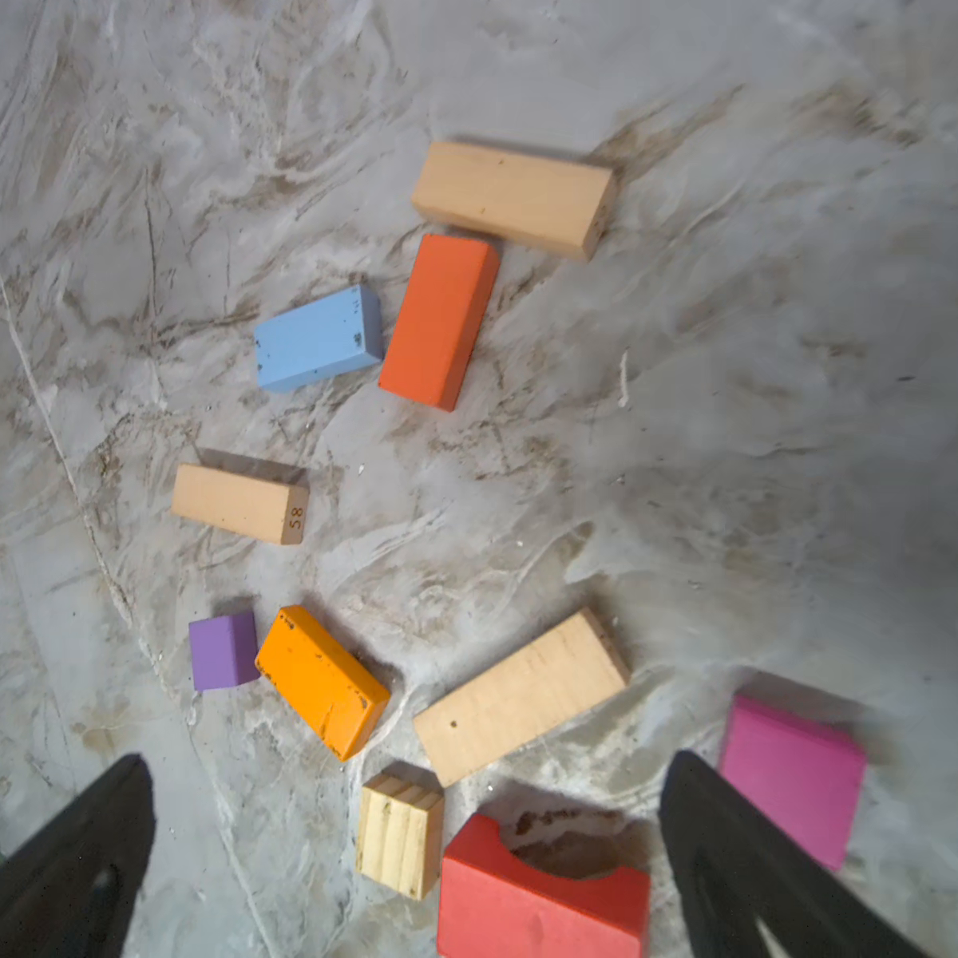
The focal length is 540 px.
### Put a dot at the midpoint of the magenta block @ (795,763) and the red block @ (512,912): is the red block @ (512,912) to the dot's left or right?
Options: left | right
left

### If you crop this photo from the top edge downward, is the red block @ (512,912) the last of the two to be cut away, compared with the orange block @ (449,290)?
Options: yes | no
yes

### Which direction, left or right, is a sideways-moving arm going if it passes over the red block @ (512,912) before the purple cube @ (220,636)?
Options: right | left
left

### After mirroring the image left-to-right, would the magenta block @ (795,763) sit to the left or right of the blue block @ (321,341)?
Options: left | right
left

